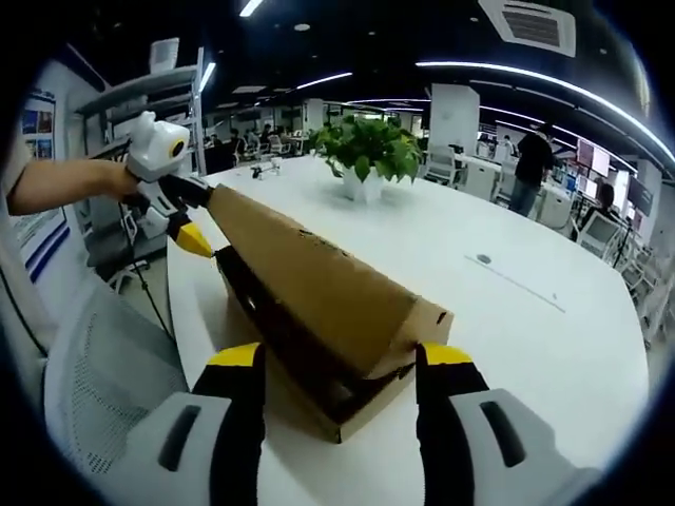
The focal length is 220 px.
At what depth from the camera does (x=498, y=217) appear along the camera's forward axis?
2.250ft

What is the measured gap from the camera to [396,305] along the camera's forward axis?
0.258 ft

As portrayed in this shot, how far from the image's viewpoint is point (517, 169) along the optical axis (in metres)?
1.874

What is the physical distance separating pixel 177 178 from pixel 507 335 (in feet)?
1.806

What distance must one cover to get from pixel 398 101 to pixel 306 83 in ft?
8.798

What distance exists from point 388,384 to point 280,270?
4.70 inches

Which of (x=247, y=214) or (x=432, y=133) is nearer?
(x=247, y=214)

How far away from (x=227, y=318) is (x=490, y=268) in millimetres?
533

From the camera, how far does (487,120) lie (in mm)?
4330

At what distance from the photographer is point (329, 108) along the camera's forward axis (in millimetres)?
5742

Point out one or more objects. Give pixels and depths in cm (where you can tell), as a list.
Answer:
- grey mesh chair [100,380]
- potted green plant [369,153]: 61.8 cm

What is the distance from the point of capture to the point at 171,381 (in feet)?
0.658

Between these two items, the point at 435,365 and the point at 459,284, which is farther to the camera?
the point at 459,284

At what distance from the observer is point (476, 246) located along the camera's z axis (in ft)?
1.636

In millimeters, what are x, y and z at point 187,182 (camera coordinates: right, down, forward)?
(-214, -94, 252)

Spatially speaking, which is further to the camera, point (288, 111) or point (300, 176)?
point (288, 111)

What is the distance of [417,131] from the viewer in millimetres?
5232

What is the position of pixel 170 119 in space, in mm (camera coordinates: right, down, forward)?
(-2439, -1886, 2108)
